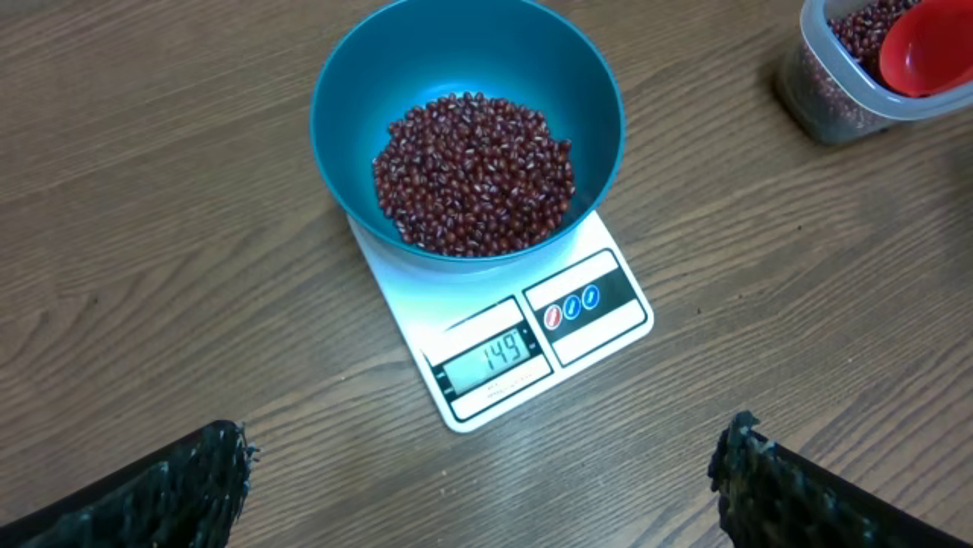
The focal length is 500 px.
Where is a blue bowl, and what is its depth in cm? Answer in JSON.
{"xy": [434, 47], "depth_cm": 31.5}
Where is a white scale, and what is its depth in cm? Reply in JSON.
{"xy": [508, 326], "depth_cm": 31.8}
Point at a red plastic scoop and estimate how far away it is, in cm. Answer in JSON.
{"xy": [928, 46], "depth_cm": 33.8}
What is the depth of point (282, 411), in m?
0.315
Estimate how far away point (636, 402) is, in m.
0.327
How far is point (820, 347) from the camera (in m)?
0.345
